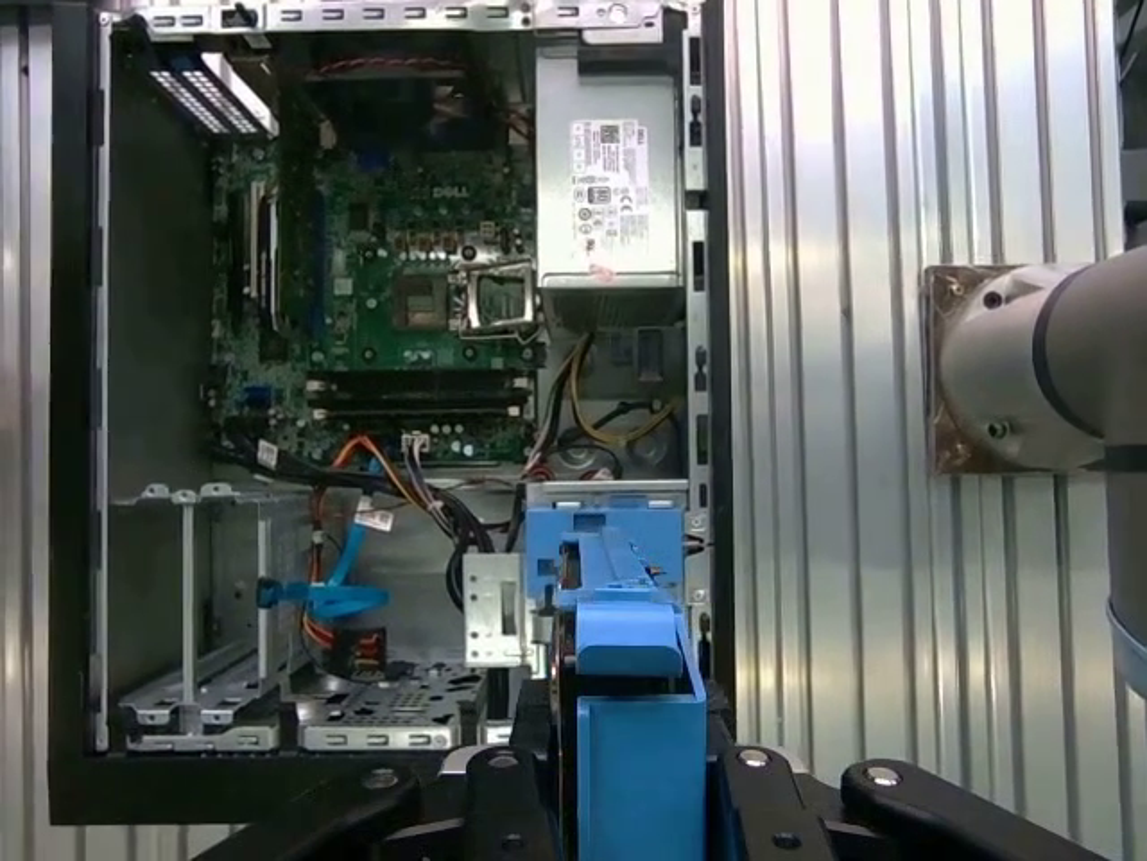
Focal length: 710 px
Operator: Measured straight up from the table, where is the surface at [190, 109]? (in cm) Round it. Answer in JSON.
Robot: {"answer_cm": 7}
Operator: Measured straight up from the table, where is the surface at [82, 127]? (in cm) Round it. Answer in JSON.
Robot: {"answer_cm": 18}
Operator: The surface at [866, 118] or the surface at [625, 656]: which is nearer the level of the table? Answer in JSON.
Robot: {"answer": "surface at [866, 118]"}
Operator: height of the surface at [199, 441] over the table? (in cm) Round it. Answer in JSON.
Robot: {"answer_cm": 4}
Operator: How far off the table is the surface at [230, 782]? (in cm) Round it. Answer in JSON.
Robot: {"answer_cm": 18}
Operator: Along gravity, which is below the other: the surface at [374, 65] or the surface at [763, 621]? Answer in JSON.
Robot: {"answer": "surface at [763, 621]"}
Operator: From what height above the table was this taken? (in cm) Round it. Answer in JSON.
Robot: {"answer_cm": 54}
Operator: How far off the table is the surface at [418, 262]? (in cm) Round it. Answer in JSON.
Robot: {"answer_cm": 2}
